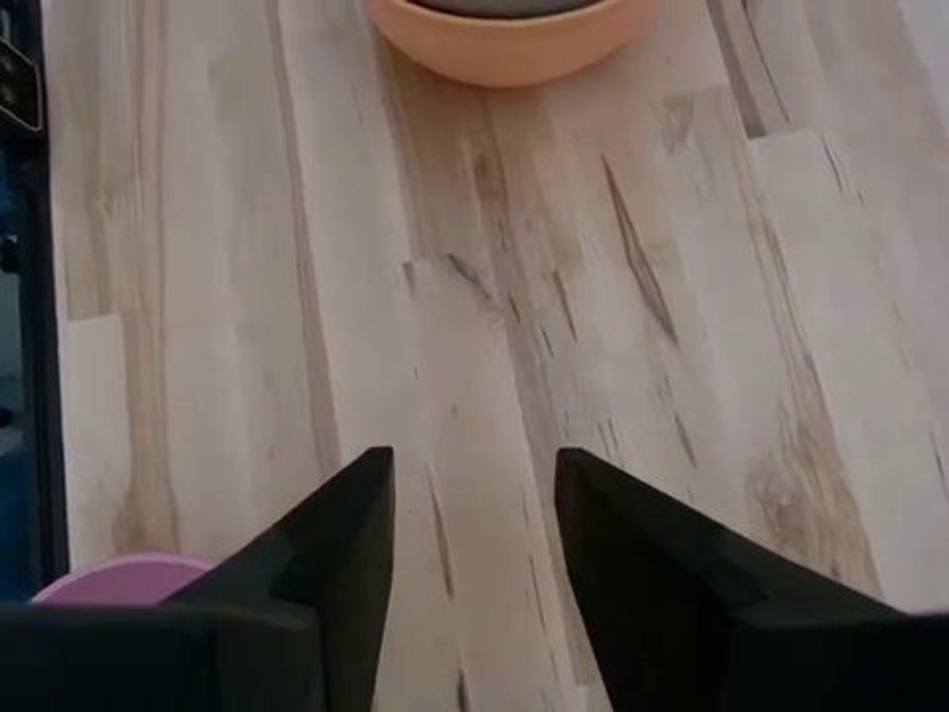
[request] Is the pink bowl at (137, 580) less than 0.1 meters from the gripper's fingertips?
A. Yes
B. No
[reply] B.
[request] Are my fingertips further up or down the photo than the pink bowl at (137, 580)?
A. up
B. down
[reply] A.
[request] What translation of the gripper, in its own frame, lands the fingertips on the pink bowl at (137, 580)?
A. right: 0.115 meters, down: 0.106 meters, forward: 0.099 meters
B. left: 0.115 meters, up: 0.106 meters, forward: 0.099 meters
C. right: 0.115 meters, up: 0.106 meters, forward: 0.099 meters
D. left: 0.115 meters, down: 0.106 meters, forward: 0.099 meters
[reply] D.
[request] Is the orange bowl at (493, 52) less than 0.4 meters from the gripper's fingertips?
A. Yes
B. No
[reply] A.
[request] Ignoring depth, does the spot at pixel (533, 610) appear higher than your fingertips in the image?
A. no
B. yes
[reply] A.
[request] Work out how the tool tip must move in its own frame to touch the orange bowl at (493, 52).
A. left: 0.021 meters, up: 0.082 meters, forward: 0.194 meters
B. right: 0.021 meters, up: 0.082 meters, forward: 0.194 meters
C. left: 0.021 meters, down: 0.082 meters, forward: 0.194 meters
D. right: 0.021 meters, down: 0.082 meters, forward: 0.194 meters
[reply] B.
